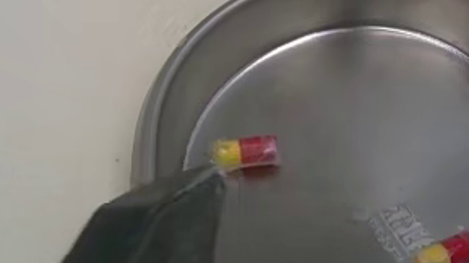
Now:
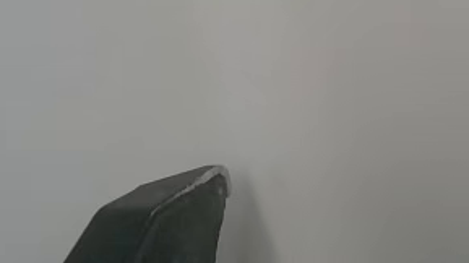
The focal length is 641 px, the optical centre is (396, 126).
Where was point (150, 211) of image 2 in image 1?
on the gripper
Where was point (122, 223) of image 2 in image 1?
on the gripper
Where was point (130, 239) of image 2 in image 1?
on the gripper
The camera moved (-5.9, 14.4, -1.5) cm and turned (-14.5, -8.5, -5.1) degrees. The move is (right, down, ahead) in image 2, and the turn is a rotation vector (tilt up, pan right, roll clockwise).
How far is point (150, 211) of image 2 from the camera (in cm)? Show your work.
In image 1: it moves with the camera, so can't triangulate
Estimated depth ≈ 7.3 cm
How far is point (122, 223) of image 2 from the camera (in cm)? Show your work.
In image 1: it moves with the camera, so can't triangulate
Estimated depth ≈ 7.2 cm
